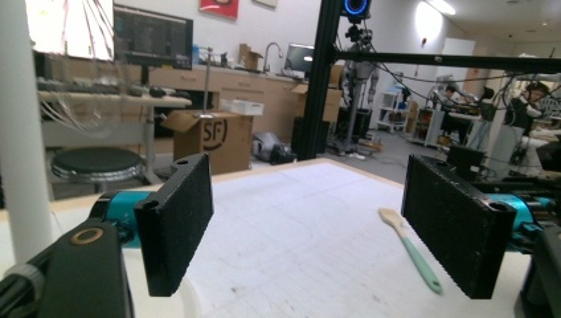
Find the distance between point [471, 155] and the camera. Answer in centimetres. -> 261 cm
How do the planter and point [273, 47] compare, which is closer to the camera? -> I can't answer that: there isn't a planter in the photo.
Point to a spatula. -> [410, 248]
depth from camera for point [250, 196]
Answer in centimetres. -> 50 cm
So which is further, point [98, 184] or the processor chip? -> I can't tell, because I don't see any processor chip.
